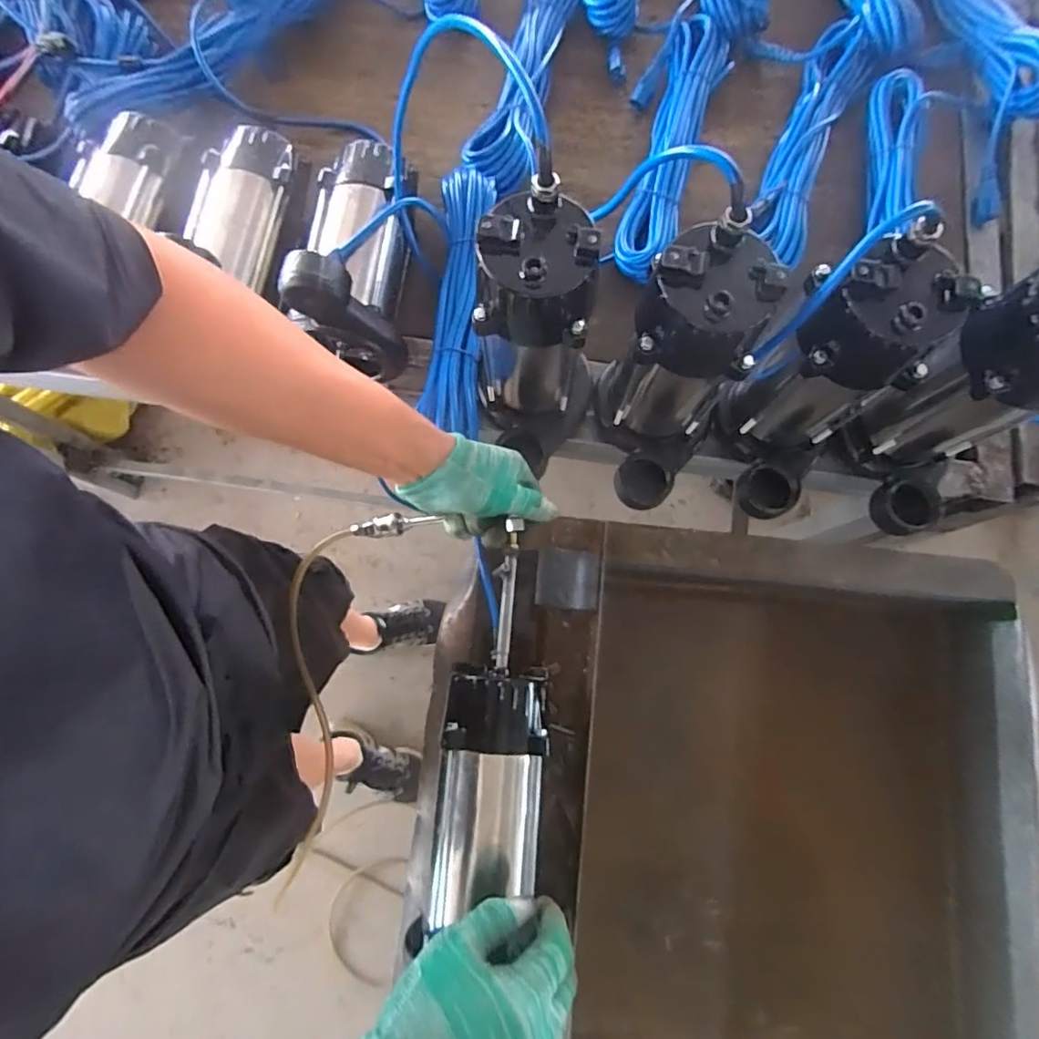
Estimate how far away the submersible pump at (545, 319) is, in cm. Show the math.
Edges: (543, 160), (535, 474)
Real size ≈ 27.3 cm
Size in the image = √((543 − 535)² + (474 − 160)²) = 314 px
Focal length ≈ 550 px
Depth = focal length × real size ÷ size in the image = 550 × 27.3 ÷ 314 = 47.8 cm
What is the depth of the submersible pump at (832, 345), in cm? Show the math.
Edges: (951, 257), (733, 495)
Real size ≈ 27.4 cm
Size in the image = √((951 − 733)² + (495 − 257)²) = 323 px
Depth = focal length × real size ÷ size in the image = 550 × 27.4 ÷ 323 = 46.7 cm
